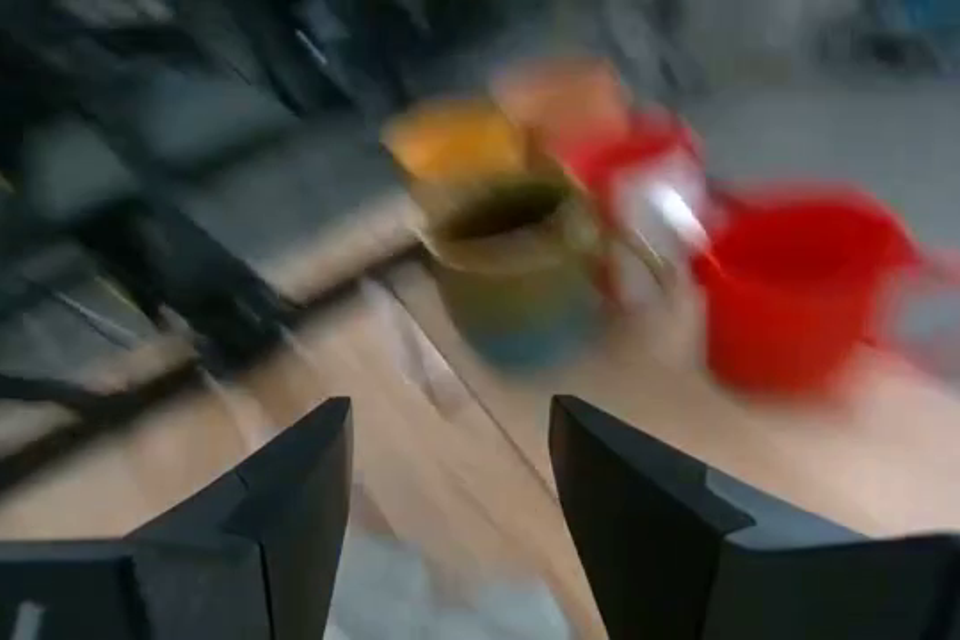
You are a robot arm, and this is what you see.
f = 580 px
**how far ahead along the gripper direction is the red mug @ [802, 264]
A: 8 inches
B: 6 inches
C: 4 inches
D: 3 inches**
A

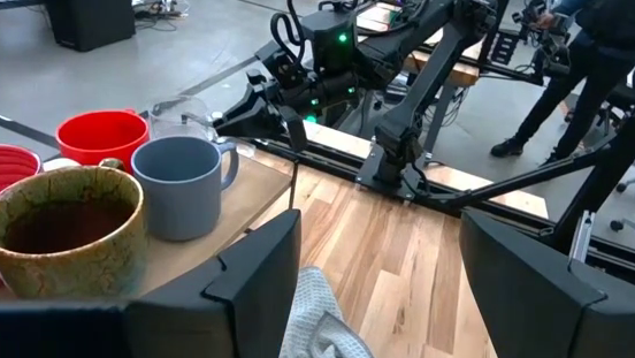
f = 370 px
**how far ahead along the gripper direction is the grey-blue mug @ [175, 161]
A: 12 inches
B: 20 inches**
A

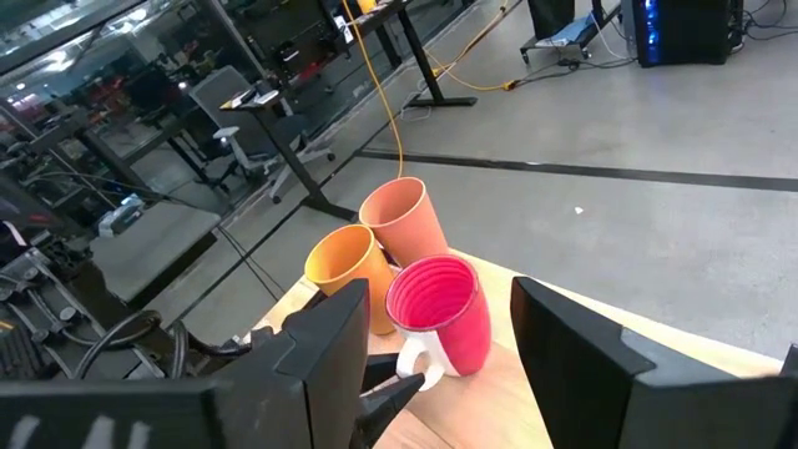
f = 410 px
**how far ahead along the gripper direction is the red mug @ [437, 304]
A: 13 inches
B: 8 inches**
B

